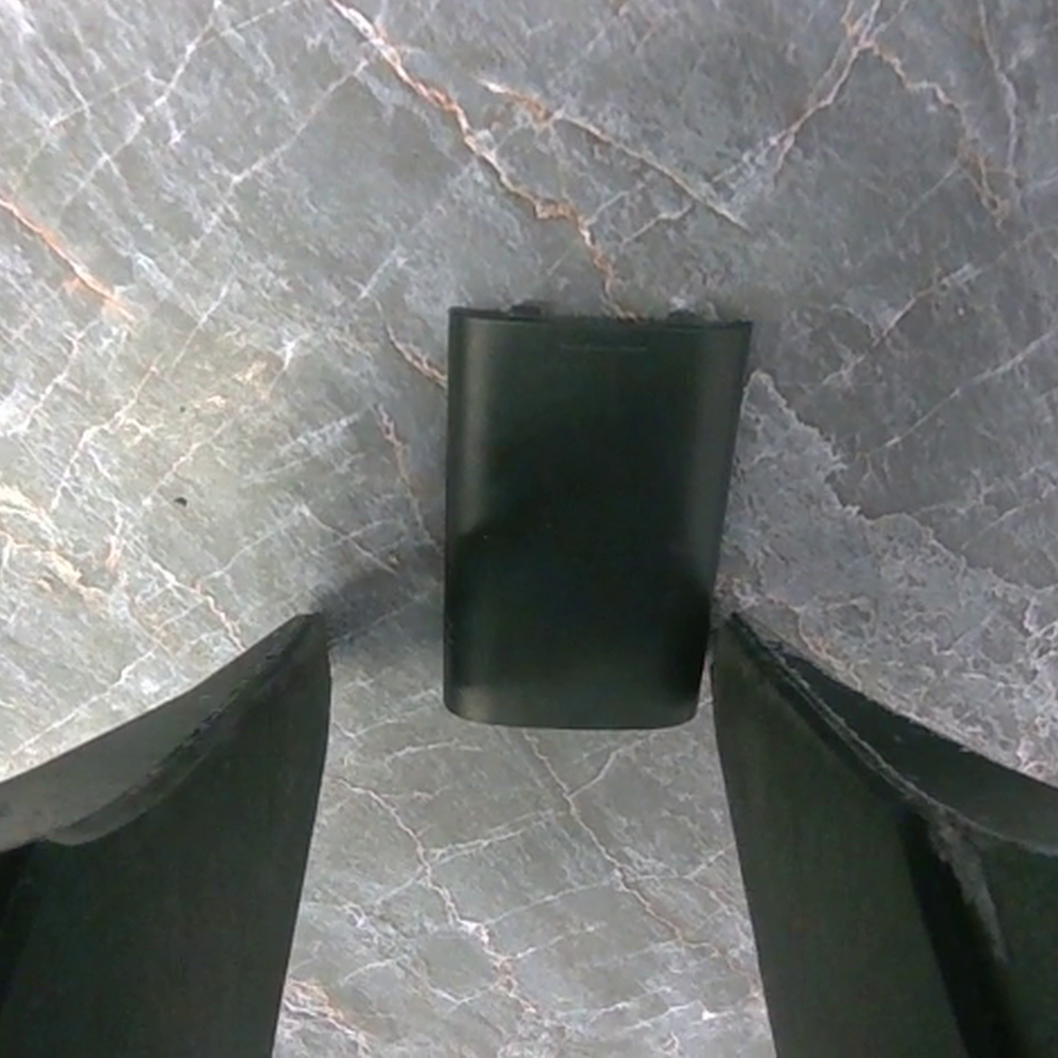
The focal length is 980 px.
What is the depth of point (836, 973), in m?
0.089
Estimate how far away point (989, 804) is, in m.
0.077
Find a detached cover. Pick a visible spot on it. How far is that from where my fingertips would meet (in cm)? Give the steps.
Where the fingertips would meet: at (520, 630), depth ≈ 15.0 cm
Detached cover: at (593, 399), depth ≈ 12.7 cm
Ahead = object depth - fingertip depth = 12.7 - 15.0 = -2.3 cm
Right of the fingertips ≈ 1.0 cm
Down from the fingertips ≈ -3.3 cm
Distance = √(ahead² + right² + down²) = √((-2.3)² + 1.0² + (-3.3)²) = 4.1 cm
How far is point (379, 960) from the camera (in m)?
0.191
